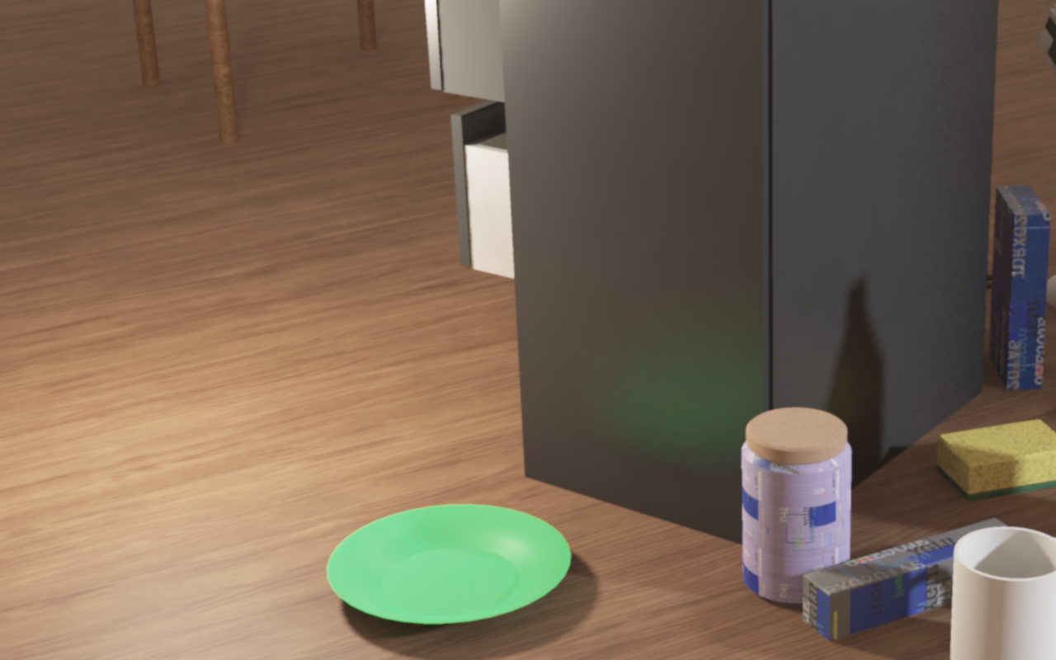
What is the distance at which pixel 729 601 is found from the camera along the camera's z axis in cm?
165.7

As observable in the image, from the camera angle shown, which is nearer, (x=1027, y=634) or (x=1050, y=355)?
(x=1027, y=634)

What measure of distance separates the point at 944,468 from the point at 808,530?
27.6cm

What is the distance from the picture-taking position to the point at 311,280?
239.6 cm

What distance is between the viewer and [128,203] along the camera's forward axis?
8.862ft

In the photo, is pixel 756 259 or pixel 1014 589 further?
pixel 756 259

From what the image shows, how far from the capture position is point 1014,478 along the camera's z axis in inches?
70.94

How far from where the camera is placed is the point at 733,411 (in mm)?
1703

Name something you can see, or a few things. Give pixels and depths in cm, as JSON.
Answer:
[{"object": "box", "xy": [883, 585], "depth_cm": 159.8}]

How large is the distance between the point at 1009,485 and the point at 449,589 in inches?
20.22

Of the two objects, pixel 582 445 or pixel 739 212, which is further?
pixel 582 445

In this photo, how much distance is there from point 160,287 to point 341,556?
77.5 centimetres

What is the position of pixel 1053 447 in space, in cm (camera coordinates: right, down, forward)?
(46.9, 10.5, 180.9)

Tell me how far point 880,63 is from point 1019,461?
1.241 ft

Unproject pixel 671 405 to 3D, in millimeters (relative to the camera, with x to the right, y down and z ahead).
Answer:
(124, 65, 1744)

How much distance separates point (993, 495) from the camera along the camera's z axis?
180.3 cm

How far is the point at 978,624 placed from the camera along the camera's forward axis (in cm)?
150.7

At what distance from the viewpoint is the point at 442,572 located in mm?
1718
